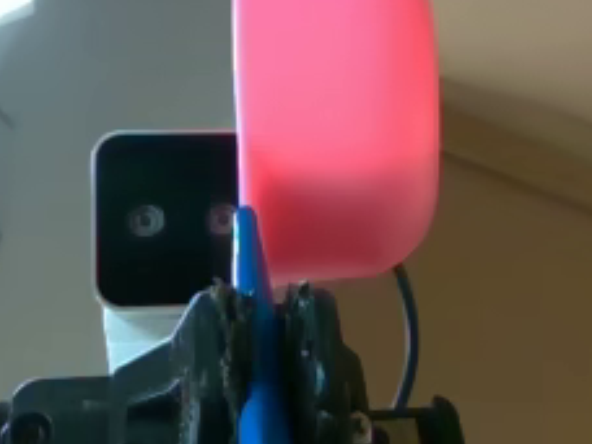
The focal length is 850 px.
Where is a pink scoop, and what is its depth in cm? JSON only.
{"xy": [336, 48], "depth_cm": 14.5}
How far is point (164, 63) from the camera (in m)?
2.42
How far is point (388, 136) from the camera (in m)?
0.14
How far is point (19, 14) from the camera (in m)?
2.19
